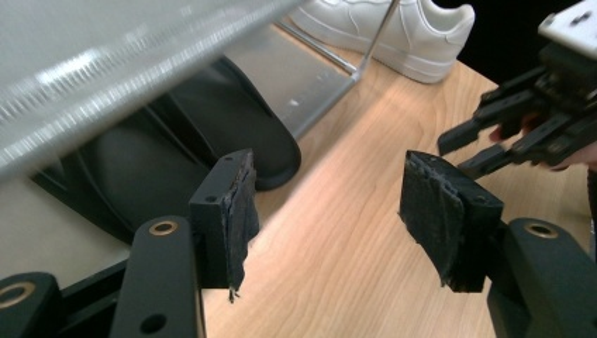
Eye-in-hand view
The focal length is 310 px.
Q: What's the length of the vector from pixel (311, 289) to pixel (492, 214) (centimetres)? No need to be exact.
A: In the real scene, pixel (311, 289) and pixel (492, 214) are separated by 24 centimetres, point to point.
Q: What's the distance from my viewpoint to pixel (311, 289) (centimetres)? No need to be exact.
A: The camera is separated from pixel (311, 289) by 28 centimetres.
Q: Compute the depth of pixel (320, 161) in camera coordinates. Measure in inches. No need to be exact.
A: Pixel (320, 161) lies at roughly 14 inches from the camera.
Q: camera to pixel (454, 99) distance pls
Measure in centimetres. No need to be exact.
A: Along the camera's viewing axis, pixel (454, 99) is 47 centimetres out.
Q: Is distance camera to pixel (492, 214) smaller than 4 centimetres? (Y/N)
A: N
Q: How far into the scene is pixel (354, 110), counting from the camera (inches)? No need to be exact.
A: In camera coordinates, pixel (354, 110) has a depth of 16 inches.
